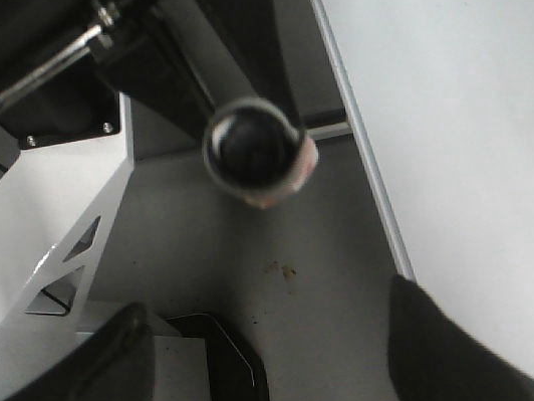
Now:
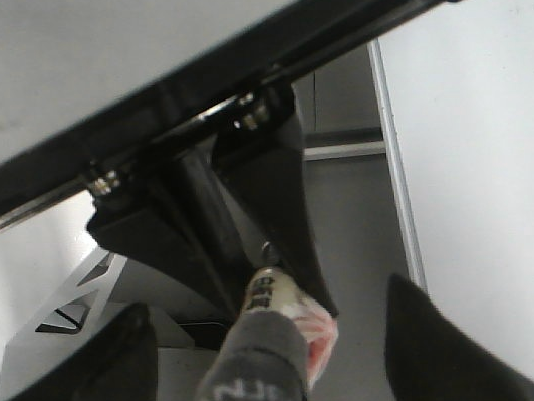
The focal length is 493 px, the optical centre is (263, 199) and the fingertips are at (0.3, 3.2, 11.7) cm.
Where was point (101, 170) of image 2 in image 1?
out of view
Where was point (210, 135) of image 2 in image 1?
out of view
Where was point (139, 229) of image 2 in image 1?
[140, 61]
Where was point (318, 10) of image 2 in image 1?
out of view
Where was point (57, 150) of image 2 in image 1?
out of view
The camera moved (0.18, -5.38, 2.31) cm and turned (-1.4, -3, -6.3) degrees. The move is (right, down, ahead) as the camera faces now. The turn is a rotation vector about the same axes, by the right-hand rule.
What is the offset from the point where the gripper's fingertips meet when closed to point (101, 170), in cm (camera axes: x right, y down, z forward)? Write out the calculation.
Match in image 1: out of view, so can't triangulate
Estimated depth ≈ 12.0 cm
Right of the camera = (x - centre x) * depth / focal length = (101 - 263) * 12.0 / 493 = -3.9 cm
Down from the camera = (y - centre y) * depth / focal length = (170 - 199) * 12.0 / 493 = -0.7 cm
Offset = (right, down, depth) - fingertips = (-3.9, -0.7, 12.0) - (0.3, 3.2, 11.7) = (-4.2, -3.9, 0.3) cm
Is that point where the fingertips would close? no
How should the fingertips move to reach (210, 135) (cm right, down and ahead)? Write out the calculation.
Match in image 1: out of view, so can't triangulate
Estimated depth ≈ 12.9 cm
Right of the camera = (x - centre x) * depth / focal length = (210 - 263) * 12.9 / 493 = -1.4 cm
Down from the camera = (y - centre y) * depth / focal length = (135 - 199) * 12.9 / 493 = -1.7 cm
Offset = (right, down, depth) - fingertips = (-1.4, -1.7, 12.9) - (0.3, 3.2, 11.7) = (-1.7, -4.9, 1.2) cm
Is that point where the fingertips would close? no
